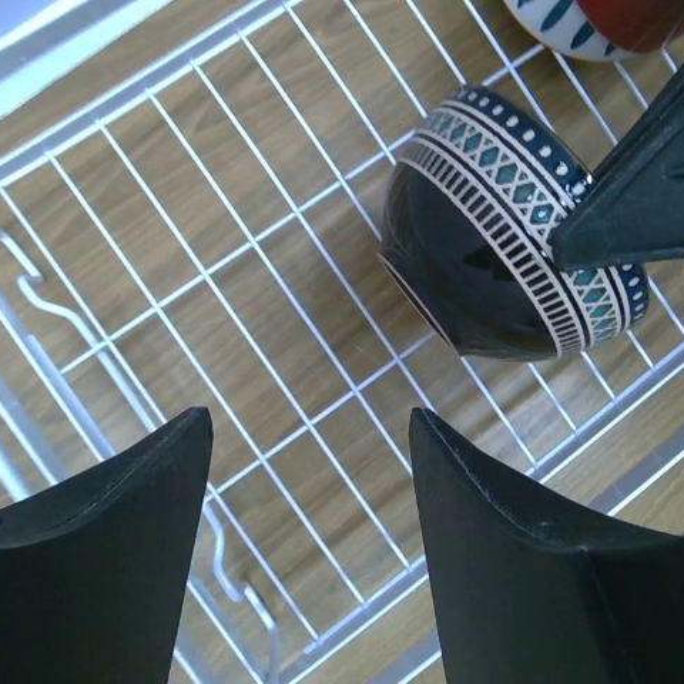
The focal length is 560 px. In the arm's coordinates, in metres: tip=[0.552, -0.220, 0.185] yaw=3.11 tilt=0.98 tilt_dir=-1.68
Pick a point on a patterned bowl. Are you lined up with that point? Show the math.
Patterned bowl: pixel (499, 271)
Going straight down, the gripper lands at: (287, 411)
Error right in the image ≈ 0.062 m
Error up in the image ≈ 0.045 m
Image right, in the arm's axes = (cos(yaw), sin(yaw)) = (cos(3.11), sin(3.11)) = (-1.000, 0.032)
Image up, in the arm's axes = (-sin(yaw), cos(yaw)) = (-0.032, -1.000)
Move = error right × image right + error up × image up = 0.062 × (-1.000, 0.032) + 0.045 × (-0.032, -1.000) = (-0.063, -0.043) m
New position = tip + move = (0.552, -0.220) + (-0.063, -0.043) = (0.489, -0.263) m
Distance to move = √((-0.063)² + (-0.043)²) = 0.076 m
Lined up (within 0.02 m)? 0.076 ≥ 0.02, so no
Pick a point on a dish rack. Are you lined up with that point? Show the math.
Dish rack: pixel (158, 213)
Going straight down, the gripper lands at: (287, 411)
Error right in the image ≈ -0.069 m
Error up in the image ≈ 0.107 m
Image right, in the arm's axes = (cos(yaw), sin(yaw)) = (cos(3.11), sin(3.11)) = (-1.000, 0.032)
Image up, in the arm's axes = (-sin(yaw), cos(yaw)) = (-0.032, -1.000)
Move = error right × image right + error up × image up = -0.069 × (-1.000, 0.032) + 0.107 × (-0.032, -1.000) = (0.066, -0.109) m
New position = tip + move = (0.552, -0.220) + (0.066, -0.109) = (0.618, -0.329) m
Distance to move = √(0.066² + (-0.109)²) = 0.127 m
Lined up (within 0.02 m)? 0.127 ≥ 0.02, so no
